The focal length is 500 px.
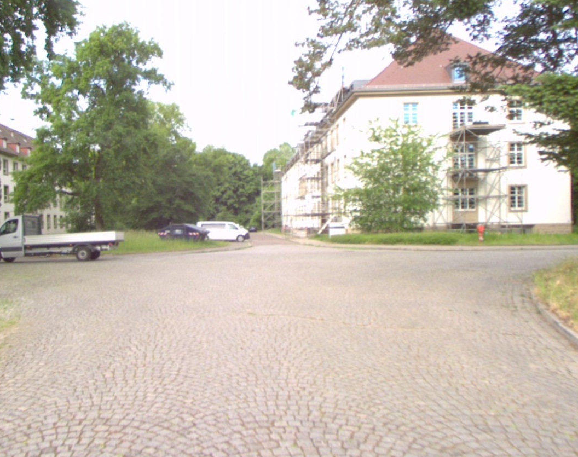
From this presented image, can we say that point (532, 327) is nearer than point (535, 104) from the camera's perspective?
No

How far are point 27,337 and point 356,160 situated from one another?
32232mm

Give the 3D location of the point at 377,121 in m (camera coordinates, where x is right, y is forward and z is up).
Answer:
(5.68, 35.86, 7.32)

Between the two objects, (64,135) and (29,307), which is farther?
(64,135)

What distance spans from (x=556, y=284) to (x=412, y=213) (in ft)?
87.6

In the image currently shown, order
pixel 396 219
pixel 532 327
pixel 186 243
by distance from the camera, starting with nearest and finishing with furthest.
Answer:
pixel 532 327 < pixel 186 243 < pixel 396 219

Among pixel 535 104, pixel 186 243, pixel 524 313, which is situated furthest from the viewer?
pixel 186 243

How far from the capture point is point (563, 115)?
7807 millimetres

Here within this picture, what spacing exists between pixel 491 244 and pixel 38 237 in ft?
80.5

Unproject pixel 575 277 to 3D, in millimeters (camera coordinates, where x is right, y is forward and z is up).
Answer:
(6171, 12143, -1093)

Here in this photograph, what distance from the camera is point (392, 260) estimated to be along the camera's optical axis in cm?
2177

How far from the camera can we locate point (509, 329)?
28.5 ft

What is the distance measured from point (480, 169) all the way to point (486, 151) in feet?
13.0

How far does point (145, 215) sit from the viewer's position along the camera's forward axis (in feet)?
204

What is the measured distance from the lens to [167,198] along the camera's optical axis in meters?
60.9

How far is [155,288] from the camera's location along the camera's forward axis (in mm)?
12759

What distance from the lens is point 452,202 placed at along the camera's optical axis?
141ft

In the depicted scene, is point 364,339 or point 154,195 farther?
point 154,195

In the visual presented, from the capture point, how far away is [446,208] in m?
42.8

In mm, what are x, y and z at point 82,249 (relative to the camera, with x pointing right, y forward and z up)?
(-9791, 22177, -1003)

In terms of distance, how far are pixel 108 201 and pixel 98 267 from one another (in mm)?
28475

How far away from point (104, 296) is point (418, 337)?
7.32 meters

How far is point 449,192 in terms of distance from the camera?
1682 inches
